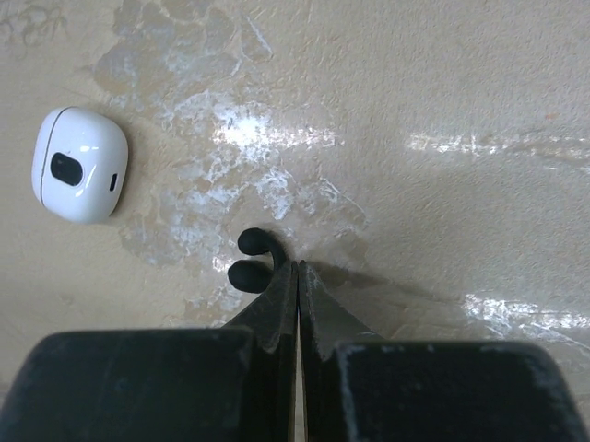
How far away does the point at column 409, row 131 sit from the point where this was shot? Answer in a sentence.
The point at column 409, row 131 lies at roughly 5.2 inches from the camera.

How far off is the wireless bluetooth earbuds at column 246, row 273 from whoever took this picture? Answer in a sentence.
The camera sees the wireless bluetooth earbuds at column 246, row 273 at a depth of 6.2 inches.

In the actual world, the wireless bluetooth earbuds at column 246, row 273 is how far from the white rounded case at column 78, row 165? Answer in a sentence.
In the real scene, the wireless bluetooth earbuds at column 246, row 273 and the white rounded case at column 78, row 165 are separated by 3.5 inches, point to point.

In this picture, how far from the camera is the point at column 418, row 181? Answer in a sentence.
The camera sees the point at column 418, row 181 at a depth of 5.3 inches.

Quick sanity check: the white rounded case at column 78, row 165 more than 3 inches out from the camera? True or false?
True

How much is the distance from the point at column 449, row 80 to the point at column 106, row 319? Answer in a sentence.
The 3D distance between the point at column 449, row 80 and the point at column 106, row 319 comes to 7.9 inches.

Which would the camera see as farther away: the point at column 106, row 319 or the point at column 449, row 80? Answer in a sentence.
Between the point at column 106, row 319 and the point at column 449, row 80, the more distant from the lens is the point at column 106, row 319.

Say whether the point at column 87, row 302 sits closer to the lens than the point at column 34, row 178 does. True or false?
False

